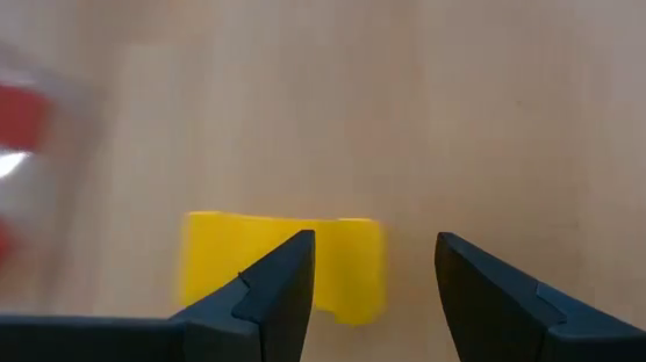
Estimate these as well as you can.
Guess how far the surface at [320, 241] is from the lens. 5.3 inches.
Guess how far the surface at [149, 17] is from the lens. 7.4 inches.
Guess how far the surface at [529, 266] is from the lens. 4.9 inches.
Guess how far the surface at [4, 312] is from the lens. 7.3 inches.
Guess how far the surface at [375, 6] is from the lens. 6.1 inches.
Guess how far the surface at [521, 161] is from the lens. 5.1 inches.
